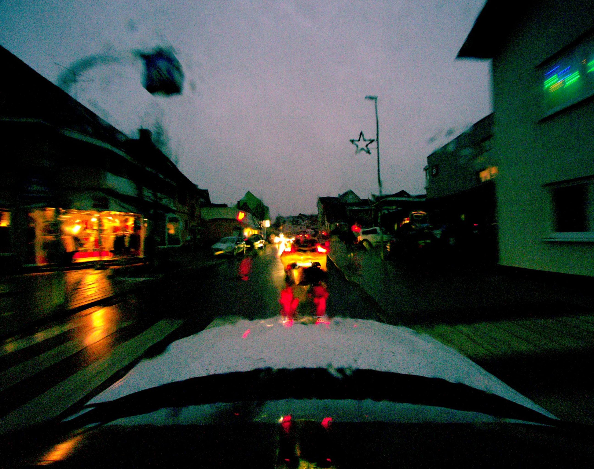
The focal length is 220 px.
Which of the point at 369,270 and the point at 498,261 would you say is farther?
the point at 369,270

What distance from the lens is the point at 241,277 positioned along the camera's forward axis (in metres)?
7.80

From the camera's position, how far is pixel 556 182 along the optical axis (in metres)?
4.90

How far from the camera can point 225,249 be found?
1598 centimetres

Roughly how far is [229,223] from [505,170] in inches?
1031

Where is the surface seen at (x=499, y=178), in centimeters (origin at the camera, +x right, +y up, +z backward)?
(548, 148, -613)

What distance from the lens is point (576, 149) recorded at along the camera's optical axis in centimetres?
451

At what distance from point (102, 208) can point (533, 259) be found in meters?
16.9

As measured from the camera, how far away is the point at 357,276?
7430 mm

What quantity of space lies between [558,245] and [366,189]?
24.4ft

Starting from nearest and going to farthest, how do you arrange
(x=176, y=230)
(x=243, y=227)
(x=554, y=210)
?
(x=554, y=210), (x=176, y=230), (x=243, y=227)

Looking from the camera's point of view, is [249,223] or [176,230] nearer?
[176,230]

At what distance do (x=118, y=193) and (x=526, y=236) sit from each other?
56.7ft

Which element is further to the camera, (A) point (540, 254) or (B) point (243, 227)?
(B) point (243, 227)

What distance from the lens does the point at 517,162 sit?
5.67 m

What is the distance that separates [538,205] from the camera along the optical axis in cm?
522

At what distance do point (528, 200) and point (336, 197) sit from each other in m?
66.8

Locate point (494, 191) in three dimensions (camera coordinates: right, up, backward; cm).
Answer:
(542, 116, -623)

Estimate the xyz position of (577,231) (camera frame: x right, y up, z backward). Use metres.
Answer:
(5.71, 0.03, -4.60)

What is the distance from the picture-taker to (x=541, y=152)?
202 inches

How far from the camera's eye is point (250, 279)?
724cm

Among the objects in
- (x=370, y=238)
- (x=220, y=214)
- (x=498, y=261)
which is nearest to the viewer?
(x=498, y=261)

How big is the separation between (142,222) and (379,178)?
1376cm
